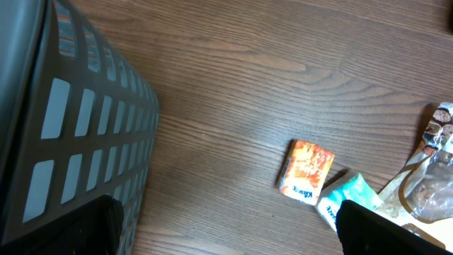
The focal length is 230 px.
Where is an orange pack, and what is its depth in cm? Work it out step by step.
Location: (308, 159)
Edge pixels: (294, 198), (315, 144)
Apparent size = √((315 − 294)² + (198 − 144)²) = 58 px
Physical size ≈ 7.7 cm
Depth = focal length × physical size ÷ apparent size = 230 × 7.7 ÷ 58 = 30.5 cm
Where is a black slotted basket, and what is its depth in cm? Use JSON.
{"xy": [79, 122], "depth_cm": 12.3}
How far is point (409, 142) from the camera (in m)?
0.328
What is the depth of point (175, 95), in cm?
33.8
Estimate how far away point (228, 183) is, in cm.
33.4
